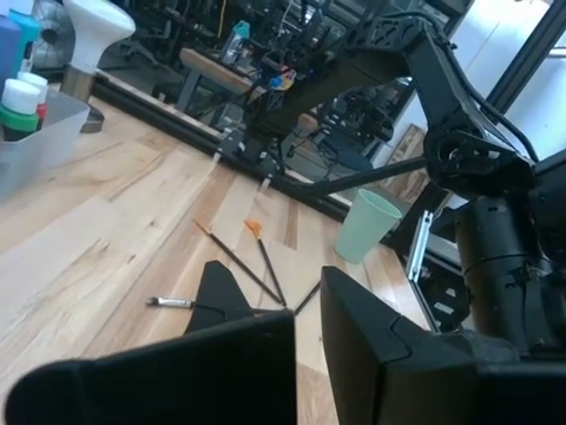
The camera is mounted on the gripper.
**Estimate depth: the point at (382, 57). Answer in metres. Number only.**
0.447

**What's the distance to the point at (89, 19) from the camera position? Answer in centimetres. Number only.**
50.0

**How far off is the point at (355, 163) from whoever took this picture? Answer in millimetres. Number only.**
3254

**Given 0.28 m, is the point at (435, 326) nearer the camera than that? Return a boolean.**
false

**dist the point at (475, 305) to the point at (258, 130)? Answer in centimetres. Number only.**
54.7

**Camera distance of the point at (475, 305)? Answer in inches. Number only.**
10.3

